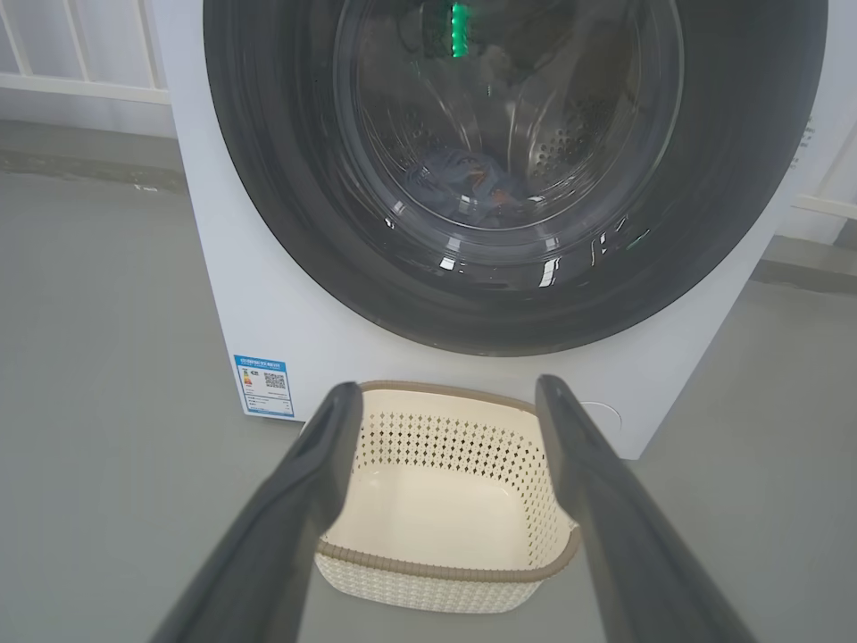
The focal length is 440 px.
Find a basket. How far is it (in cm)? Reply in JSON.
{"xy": [451, 534], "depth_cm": 52.5}
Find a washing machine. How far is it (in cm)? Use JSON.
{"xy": [411, 168], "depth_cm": 42.6}
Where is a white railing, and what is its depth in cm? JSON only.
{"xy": [87, 86], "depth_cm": 94.5}
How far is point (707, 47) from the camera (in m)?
0.319
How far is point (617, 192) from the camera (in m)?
0.415
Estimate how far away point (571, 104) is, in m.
0.384
